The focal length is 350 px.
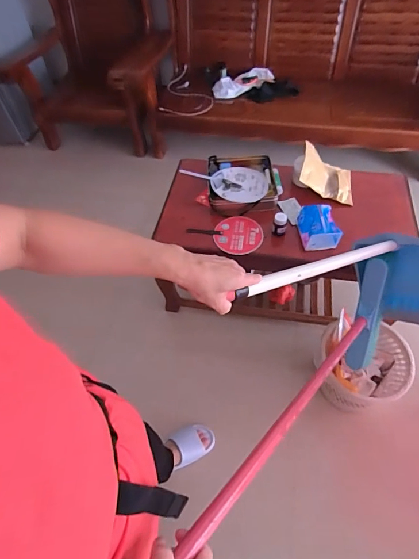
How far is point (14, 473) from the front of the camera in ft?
0.758

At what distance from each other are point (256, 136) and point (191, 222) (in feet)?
2.816

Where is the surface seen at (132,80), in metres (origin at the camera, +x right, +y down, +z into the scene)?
(-0.399, -1.035, 1.780)

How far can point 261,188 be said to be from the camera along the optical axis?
119.1cm

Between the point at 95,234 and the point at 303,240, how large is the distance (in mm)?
802

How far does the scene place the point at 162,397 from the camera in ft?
4.235

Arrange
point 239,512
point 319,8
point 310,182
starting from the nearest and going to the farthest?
point 239,512, point 310,182, point 319,8

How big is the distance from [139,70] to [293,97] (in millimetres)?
811

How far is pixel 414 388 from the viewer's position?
127.2cm

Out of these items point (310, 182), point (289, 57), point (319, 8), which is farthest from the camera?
point (289, 57)

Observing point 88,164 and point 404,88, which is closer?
point 404,88

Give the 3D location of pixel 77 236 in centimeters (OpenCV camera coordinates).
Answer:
(-15.1, -5.0, 40.6)

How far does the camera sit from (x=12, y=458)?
0.765 ft

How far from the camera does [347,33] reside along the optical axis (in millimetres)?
1752

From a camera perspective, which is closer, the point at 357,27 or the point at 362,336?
the point at 362,336

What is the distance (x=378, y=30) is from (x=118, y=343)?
6.435 feet

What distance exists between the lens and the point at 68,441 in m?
0.288

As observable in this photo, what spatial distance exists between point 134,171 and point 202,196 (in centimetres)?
111.2

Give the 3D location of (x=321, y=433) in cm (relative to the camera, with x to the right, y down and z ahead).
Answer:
(37.1, 50.7, 119.9)

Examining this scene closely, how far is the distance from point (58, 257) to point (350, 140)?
1.683 metres

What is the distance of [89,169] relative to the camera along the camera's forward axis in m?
2.283

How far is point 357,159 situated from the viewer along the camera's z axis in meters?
1.945

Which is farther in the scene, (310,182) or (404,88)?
(404,88)
